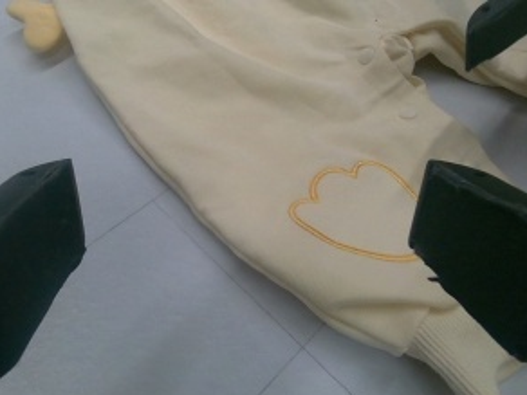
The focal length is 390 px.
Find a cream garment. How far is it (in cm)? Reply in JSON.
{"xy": [271, 107], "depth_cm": 20.9}
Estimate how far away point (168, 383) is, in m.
0.143
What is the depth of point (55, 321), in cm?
15.3
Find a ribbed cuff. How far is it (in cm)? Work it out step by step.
Pixel: (452, 345)
Edge pixels: (424, 321), (497, 386)
Size in pixels = sqrt((497 - 424)**2 + (386 - 321)**2) = 98 px
Physical size ~ 3.1 cm
Distance from the camera = focal length * physical size / size in pixels = 390 * 3.1 / 98 = 12.3 cm
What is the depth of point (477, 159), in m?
0.186
